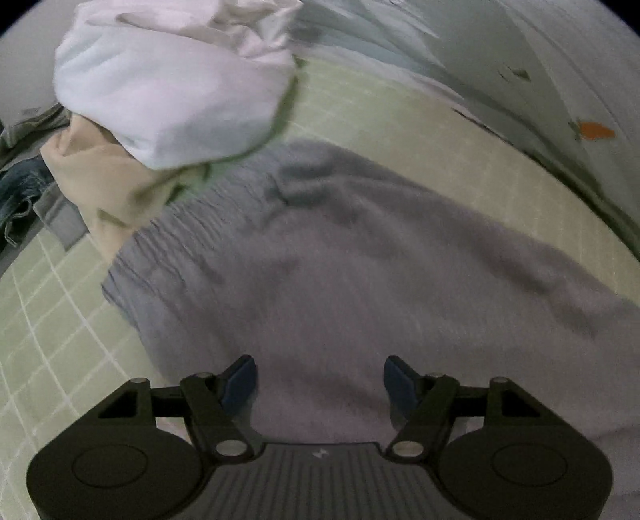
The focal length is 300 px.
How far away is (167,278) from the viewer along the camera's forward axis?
188 mm

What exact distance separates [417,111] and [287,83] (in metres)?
0.175

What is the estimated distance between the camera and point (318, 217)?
9.00 inches

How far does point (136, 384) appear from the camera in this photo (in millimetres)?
83

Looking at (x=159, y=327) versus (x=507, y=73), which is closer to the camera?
(x=159, y=327)

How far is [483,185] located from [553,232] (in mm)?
102

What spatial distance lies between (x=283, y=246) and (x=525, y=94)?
1.191 ft

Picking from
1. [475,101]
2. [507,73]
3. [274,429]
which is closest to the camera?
[274,429]

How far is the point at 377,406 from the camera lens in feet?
0.550

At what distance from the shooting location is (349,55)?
0.381m

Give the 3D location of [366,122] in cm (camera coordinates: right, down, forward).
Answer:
(5.5, -18.8, 29.9)

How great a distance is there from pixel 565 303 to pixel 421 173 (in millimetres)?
193

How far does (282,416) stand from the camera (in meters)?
0.162

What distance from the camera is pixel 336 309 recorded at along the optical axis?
196 millimetres

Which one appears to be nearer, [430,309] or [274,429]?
[274,429]

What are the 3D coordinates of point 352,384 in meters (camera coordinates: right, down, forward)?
(0.021, 0.059, 0.173)

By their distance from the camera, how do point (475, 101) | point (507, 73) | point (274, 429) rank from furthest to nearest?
point (475, 101)
point (507, 73)
point (274, 429)

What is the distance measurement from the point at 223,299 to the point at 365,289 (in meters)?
0.097

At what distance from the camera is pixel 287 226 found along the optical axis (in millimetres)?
223

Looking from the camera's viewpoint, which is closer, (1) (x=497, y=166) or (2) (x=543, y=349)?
(2) (x=543, y=349)

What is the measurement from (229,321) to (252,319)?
1.5 centimetres

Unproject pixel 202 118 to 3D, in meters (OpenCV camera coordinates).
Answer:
(-0.088, -0.128, 0.188)

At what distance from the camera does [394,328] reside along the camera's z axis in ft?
0.630
